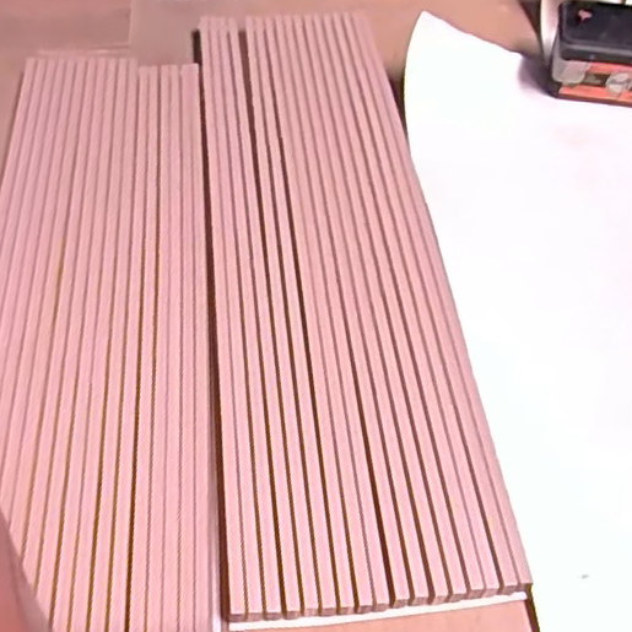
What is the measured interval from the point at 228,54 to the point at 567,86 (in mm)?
336

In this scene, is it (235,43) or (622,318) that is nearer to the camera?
(622,318)

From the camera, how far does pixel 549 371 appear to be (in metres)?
0.638

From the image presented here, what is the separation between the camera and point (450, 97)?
0.743 metres

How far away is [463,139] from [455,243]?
10.4cm

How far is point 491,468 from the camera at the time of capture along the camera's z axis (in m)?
0.480

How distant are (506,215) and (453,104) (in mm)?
124

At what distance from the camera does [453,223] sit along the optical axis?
728mm

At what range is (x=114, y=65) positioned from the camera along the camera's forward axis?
73.9cm

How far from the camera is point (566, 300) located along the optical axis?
0.654 metres

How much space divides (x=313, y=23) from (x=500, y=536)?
550mm

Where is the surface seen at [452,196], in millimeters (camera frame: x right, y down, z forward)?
(132, -115, 734)

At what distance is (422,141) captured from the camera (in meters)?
0.749

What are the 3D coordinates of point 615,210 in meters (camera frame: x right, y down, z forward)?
(0.264, -0.093, 0.669)

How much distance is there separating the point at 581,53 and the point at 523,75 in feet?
0.258

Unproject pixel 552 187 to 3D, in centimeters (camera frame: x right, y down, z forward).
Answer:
(21.6, -11.7, 69.4)

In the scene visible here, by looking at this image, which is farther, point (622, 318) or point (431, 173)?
point (431, 173)

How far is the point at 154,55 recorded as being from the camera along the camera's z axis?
2.420 feet

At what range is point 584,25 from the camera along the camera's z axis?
2.475ft

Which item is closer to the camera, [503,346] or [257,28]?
[503,346]

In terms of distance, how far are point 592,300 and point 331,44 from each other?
354 millimetres
